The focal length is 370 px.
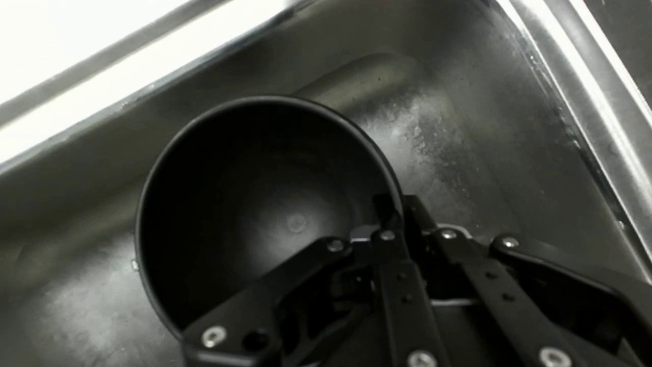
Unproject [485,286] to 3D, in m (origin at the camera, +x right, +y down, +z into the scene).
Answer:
(0.039, 0.025, 0.093)

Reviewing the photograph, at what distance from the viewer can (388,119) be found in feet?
0.910

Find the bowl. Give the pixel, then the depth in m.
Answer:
(245, 188), 0.199 m

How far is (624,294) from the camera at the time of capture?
0.310ft

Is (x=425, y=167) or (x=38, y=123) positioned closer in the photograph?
(x=38, y=123)

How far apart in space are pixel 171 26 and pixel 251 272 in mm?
126

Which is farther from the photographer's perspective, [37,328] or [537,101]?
[37,328]

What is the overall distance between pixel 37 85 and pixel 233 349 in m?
0.154

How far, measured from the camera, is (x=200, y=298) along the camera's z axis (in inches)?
6.90

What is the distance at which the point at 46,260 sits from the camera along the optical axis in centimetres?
28.3

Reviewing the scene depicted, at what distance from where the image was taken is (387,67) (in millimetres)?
261

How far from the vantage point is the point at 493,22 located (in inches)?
7.12

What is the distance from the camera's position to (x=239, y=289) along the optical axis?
19.4 centimetres

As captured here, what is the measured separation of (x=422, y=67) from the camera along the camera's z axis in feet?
0.837

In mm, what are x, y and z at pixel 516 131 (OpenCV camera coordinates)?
(105, -30, 209)

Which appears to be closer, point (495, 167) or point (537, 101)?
point (537, 101)

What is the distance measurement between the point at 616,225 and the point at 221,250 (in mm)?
196

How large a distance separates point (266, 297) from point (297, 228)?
0.112 m
